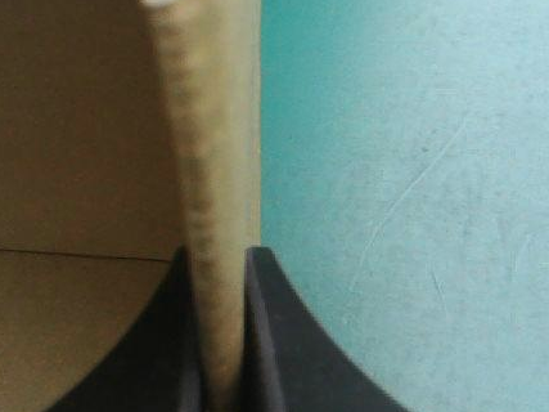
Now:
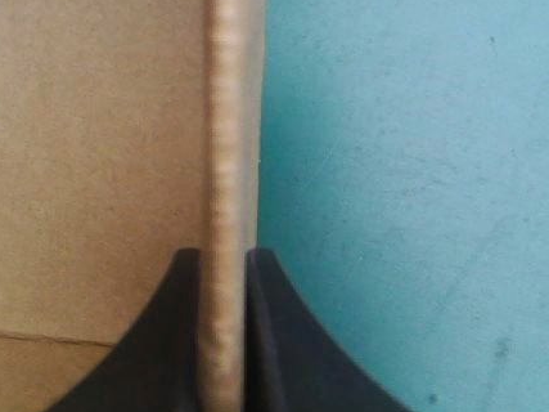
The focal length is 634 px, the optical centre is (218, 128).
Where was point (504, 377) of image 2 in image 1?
out of view
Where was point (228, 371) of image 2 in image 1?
moved
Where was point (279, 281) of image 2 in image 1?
on the gripper
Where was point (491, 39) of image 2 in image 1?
out of view
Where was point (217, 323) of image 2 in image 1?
moved
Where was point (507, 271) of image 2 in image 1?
out of view
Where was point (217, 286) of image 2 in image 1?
moved
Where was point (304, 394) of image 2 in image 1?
on the gripper
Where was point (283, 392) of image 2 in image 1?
on the gripper
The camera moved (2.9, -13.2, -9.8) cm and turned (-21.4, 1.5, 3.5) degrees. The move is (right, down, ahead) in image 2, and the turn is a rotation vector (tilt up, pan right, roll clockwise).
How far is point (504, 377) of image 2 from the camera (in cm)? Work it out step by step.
Match in image 1: out of view, so can't triangulate
Depth by eye ≈ 28.6 cm
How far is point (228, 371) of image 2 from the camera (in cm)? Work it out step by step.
Match in image 1: it moved, so can't triangulate
Depth by eye ≈ 9.0 cm
